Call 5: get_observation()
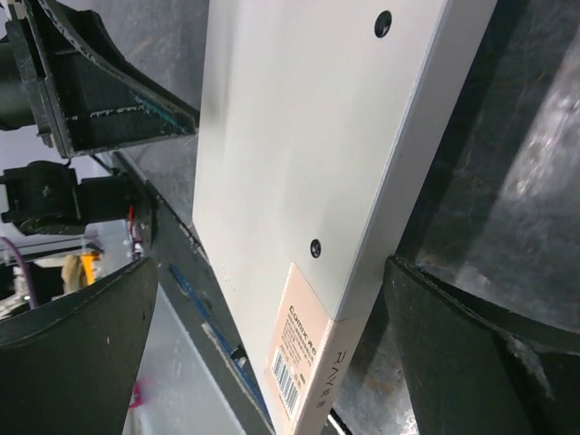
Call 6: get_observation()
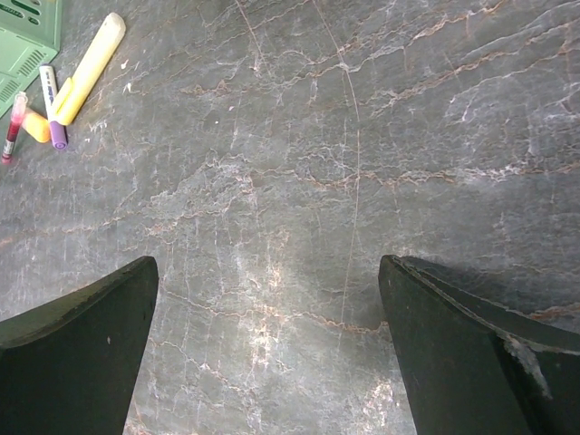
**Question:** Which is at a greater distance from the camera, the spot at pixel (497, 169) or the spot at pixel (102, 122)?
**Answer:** spot at pixel (102, 122)

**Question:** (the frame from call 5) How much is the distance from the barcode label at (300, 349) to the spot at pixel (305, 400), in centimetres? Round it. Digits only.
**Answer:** 2

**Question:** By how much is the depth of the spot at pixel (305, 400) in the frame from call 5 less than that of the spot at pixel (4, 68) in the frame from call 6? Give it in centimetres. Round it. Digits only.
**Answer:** 25

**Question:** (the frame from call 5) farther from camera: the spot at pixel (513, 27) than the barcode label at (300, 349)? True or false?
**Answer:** False.

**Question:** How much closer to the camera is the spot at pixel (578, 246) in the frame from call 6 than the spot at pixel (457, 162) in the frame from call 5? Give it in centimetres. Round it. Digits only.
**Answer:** 3

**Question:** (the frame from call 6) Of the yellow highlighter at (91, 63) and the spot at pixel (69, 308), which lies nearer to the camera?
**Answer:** spot at pixel (69, 308)

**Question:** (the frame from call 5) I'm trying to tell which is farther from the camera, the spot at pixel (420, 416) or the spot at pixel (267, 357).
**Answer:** spot at pixel (267, 357)

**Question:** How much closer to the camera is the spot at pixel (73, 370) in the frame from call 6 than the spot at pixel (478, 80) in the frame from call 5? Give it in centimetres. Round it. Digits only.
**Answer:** 6

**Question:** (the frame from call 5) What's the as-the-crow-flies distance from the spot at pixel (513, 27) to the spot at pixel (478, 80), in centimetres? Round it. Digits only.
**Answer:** 2

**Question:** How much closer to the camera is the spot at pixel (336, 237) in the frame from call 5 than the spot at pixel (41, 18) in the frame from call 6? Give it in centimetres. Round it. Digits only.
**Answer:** 26

